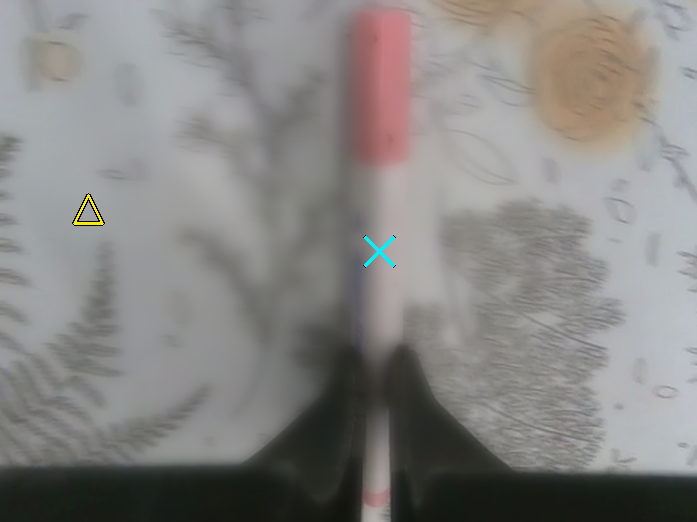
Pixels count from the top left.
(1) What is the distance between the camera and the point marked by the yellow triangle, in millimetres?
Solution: 135 millimeters
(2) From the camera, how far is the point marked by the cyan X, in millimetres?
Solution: 133 millimeters
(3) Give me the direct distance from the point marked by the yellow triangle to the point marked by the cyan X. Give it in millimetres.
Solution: 66 millimeters
